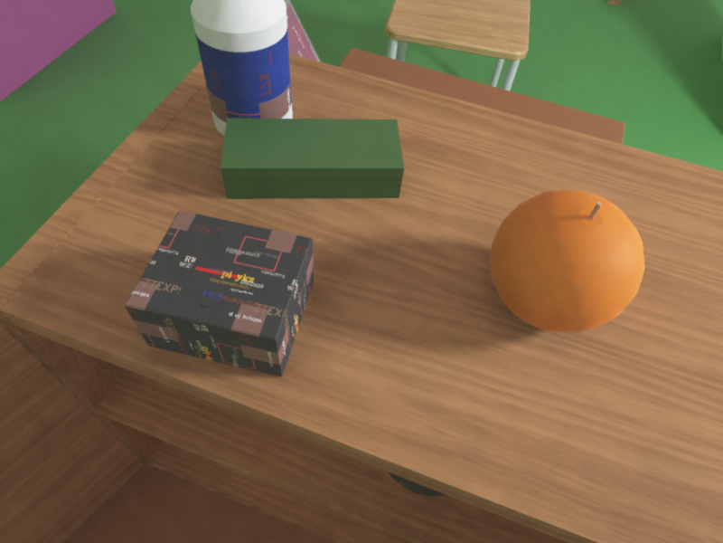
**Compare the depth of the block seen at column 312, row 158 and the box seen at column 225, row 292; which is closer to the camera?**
the box

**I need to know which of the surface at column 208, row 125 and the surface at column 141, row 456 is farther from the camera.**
the surface at column 141, row 456

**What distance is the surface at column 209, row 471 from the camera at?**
21.2 in

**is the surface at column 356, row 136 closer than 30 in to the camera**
yes

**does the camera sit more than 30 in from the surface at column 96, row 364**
no

